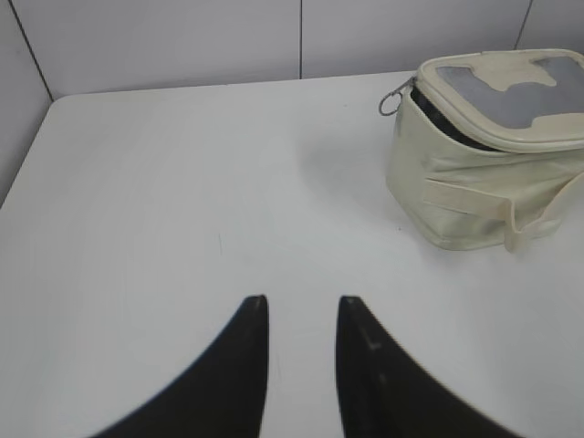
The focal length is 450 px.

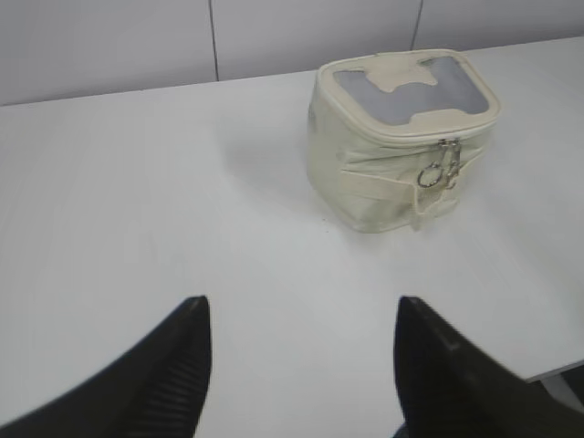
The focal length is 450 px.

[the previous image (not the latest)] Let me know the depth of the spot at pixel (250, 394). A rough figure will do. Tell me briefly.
About 9 centimeters.

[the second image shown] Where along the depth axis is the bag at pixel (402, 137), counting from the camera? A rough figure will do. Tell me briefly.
The depth is 40 centimeters.

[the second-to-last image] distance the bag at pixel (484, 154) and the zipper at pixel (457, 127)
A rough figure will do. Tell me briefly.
About 3 centimeters apart.

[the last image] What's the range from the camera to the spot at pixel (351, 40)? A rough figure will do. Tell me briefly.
The camera is 80 centimeters from the spot at pixel (351, 40).

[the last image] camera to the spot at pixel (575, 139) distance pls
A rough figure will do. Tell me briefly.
Depth: 62 centimeters.

